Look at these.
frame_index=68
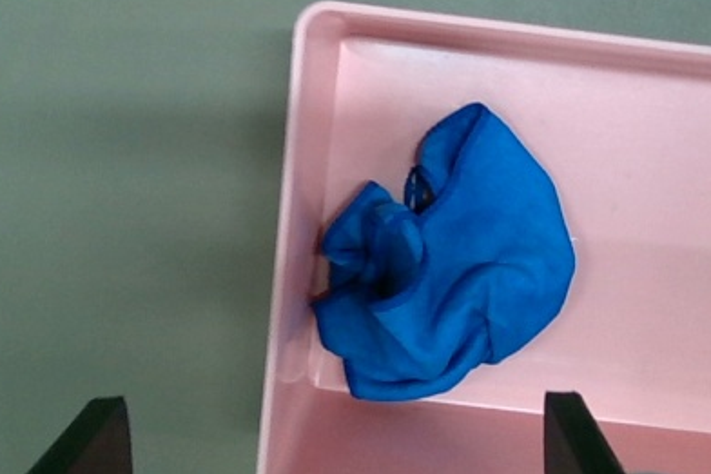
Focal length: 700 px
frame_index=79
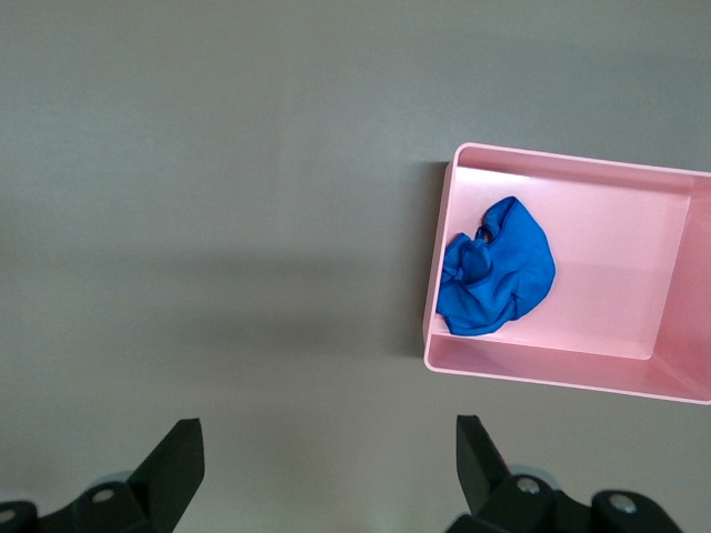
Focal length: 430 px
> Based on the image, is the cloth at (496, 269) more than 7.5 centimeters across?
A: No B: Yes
B: Yes
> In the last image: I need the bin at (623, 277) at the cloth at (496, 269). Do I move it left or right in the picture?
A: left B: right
A: left
